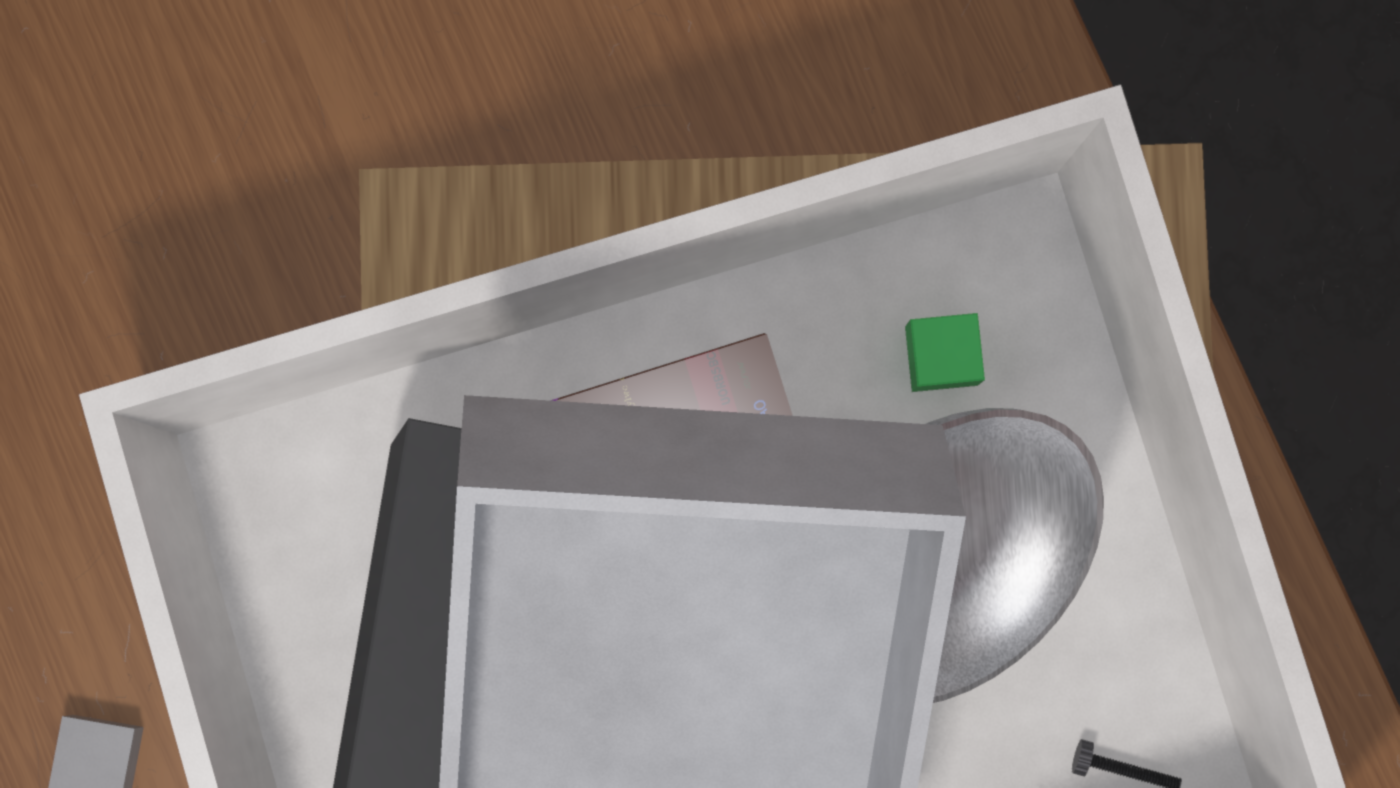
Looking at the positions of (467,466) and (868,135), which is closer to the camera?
(467,466)

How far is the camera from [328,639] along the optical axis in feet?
3.369

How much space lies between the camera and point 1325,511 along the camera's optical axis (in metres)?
1.873

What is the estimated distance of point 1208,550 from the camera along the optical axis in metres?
0.971

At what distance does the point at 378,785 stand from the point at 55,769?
0.165 m

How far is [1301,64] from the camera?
1.903 meters

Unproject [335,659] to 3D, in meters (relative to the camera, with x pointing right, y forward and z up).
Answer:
(-0.149, 1.026, -0.109)

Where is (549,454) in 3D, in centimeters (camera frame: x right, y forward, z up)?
(-4.8, 80.4, -1.9)

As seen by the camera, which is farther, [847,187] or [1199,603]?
[1199,603]

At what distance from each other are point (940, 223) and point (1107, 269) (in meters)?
0.078

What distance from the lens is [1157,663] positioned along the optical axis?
102.7 centimetres

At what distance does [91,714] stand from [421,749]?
0.577 ft

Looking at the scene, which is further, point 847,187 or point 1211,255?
point 1211,255

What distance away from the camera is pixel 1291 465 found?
187.6 centimetres

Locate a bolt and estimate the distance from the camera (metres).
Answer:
[1118,767], 1.015 metres

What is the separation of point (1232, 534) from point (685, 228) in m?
0.230

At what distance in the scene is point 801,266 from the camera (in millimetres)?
1041

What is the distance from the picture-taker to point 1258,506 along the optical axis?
1.036 m
